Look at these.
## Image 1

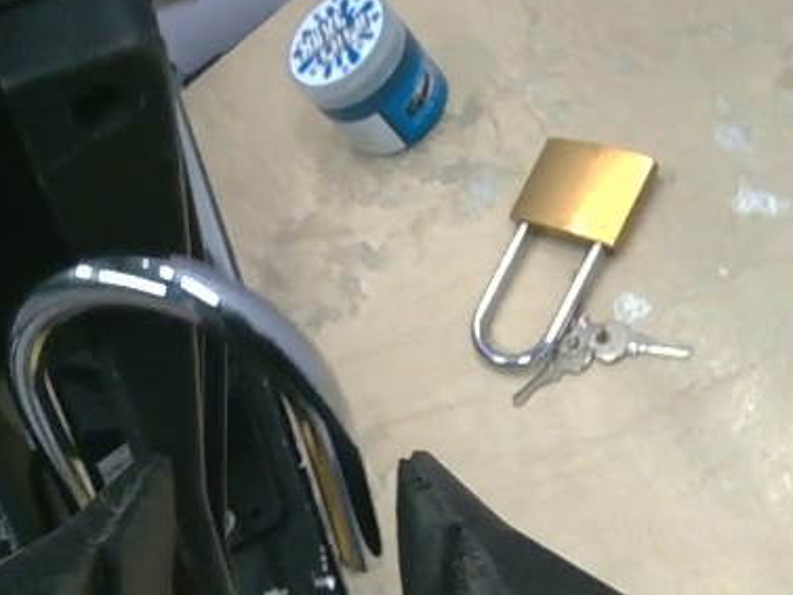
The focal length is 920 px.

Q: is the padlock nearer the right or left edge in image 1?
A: right
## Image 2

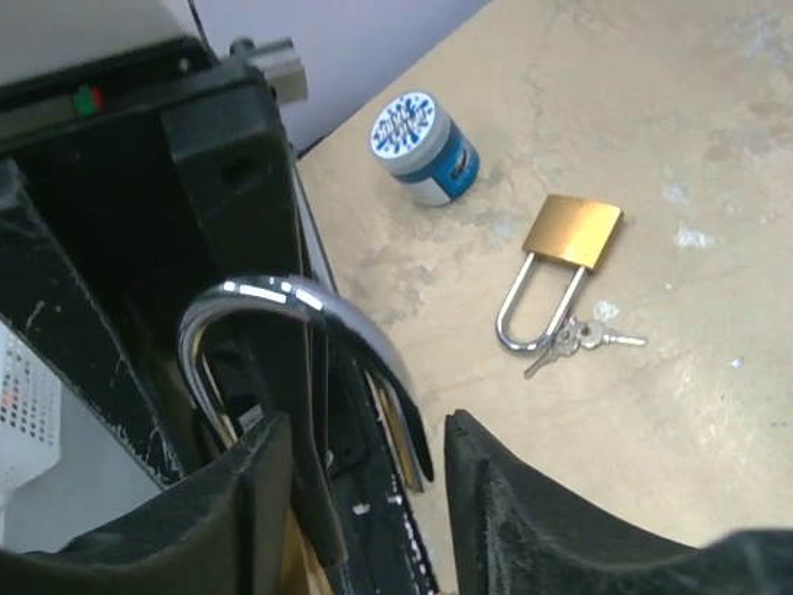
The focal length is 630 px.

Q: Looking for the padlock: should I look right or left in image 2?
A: right
